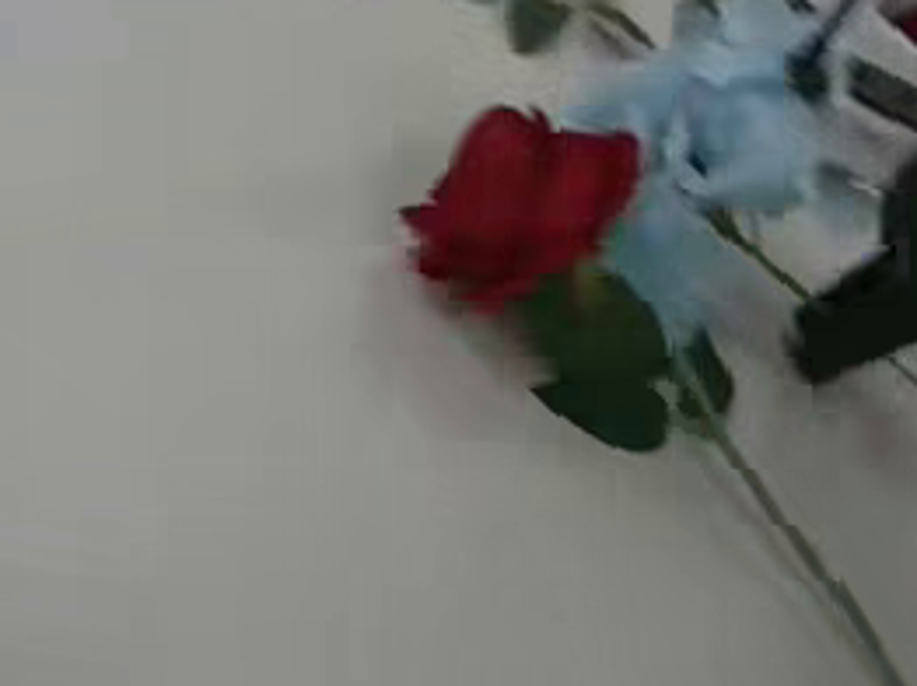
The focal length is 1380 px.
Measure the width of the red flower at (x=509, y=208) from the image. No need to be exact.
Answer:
0.06 m wide.
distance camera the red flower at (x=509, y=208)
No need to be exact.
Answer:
It's roughly 0.50 m from the lens.
